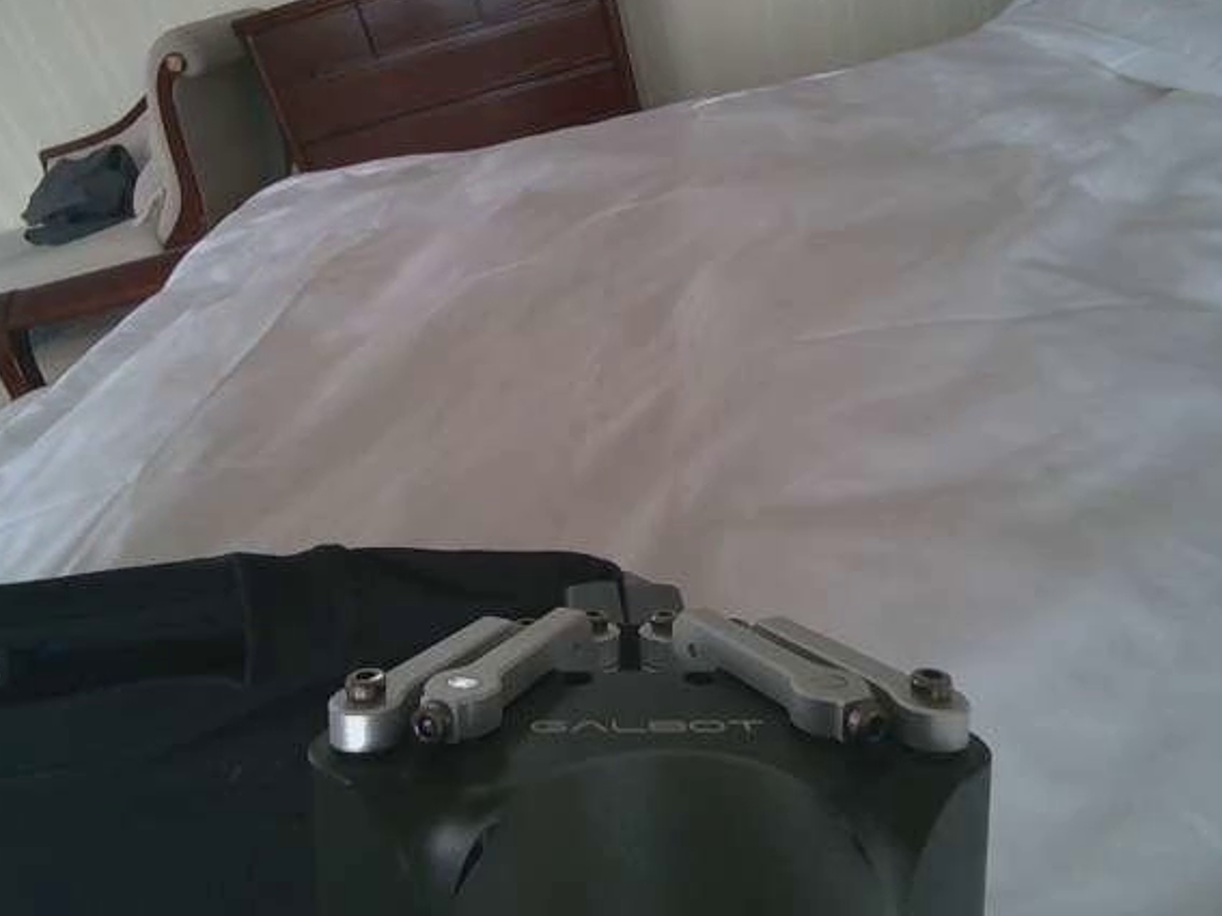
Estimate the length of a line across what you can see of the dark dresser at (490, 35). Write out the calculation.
True size ~ 113.1 cm
Edges: (266, 87), (615, 7)
Apparent size = sqrt((615 - 266)**2 + (87 - 7)**2) = 358 px
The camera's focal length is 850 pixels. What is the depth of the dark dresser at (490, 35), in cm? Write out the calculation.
Distance = focal length * true size / apparent size = 850 * 113.1 / 358 = 268.5 cm
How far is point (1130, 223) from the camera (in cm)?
54.8
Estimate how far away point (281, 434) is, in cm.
60.3
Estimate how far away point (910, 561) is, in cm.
35.5
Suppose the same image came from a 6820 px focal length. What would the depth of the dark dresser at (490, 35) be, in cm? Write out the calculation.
Distance = focal length * true size / apparent size = 6820 * 113.1 / 358 = 2154.6 cm
